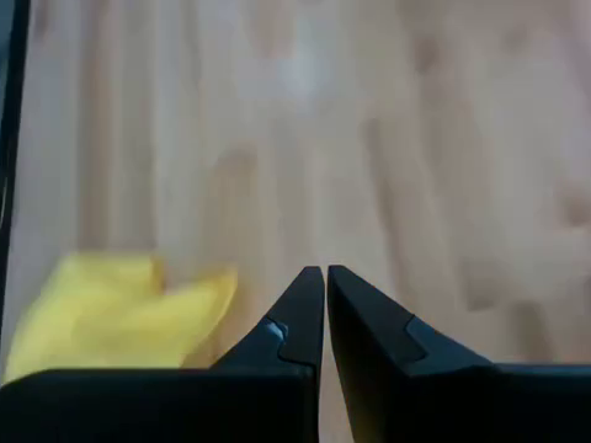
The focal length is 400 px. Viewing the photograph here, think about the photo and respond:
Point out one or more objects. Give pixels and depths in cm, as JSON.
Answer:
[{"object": "loose yellow towel", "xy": [105, 307], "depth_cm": 28.9}]

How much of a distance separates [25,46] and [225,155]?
27.0 cm

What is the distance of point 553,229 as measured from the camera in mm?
265

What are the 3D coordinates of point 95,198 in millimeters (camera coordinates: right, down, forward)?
(-171, -20, 342)

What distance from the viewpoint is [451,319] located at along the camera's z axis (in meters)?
0.263

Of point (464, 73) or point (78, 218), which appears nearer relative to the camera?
point (464, 73)

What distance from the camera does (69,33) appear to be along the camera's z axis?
40.2 cm

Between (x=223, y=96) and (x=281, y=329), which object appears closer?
(x=281, y=329)

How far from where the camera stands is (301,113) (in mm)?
326

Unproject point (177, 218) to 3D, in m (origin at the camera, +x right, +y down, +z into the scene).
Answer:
(-0.094, -0.003, 0.322)

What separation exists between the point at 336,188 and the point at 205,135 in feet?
0.401

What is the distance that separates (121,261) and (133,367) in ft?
0.296

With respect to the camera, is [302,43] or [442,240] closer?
[442,240]

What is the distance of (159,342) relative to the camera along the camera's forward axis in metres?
0.261

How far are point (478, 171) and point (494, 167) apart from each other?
11mm

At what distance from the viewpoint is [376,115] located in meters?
0.313

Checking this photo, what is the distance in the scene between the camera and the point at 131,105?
0.362 metres

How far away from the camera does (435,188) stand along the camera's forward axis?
28.8cm
